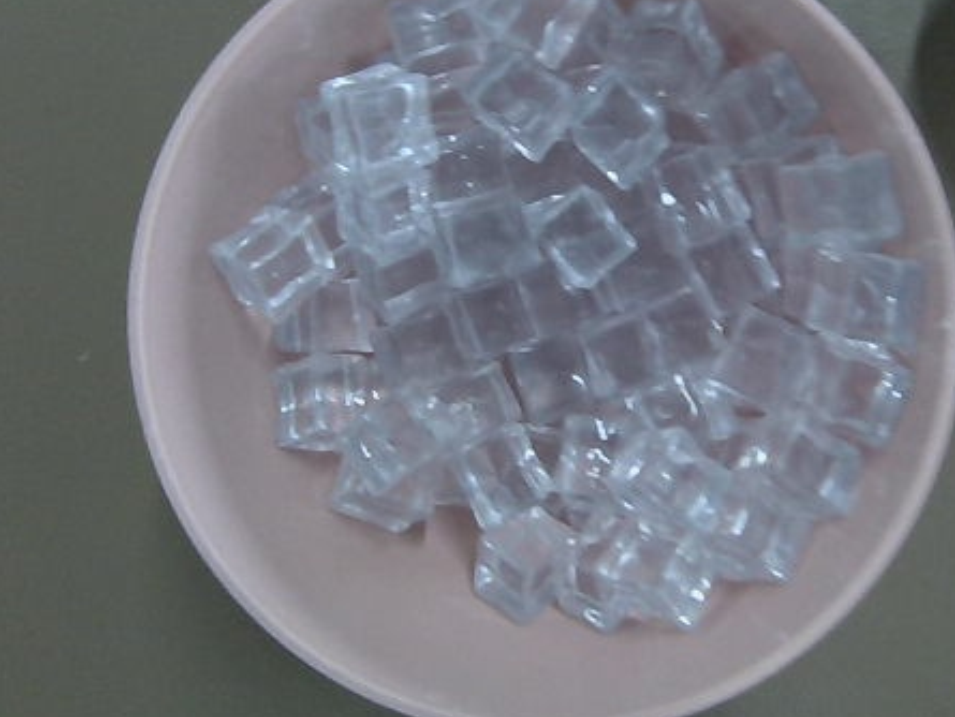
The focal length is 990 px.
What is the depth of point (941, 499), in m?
0.324
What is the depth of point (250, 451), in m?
0.272
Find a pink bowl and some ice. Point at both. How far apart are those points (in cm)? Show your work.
Pink bowl: pixel (380, 608), depth: about 27.0 cm
Ice: pixel (580, 232), depth: about 27.6 cm
Offset in the image plane: about 11.6 cm
Depth offset = 27.6 - 27.0 = 0.6 cm
Total distance = sqrt(offset in the image plane^2 + depth offset^2) = sqrt(11.6^2 + 0.6^2) = 11.6 cm
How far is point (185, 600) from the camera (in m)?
0.333
